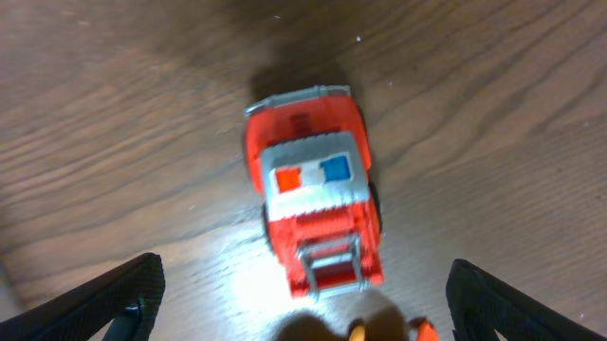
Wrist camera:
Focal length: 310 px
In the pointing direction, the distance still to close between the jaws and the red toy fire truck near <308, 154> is 3.7 centimetres.
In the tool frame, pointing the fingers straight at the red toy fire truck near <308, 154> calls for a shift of 0.3 centimetres right and 2.7 centimetres up.
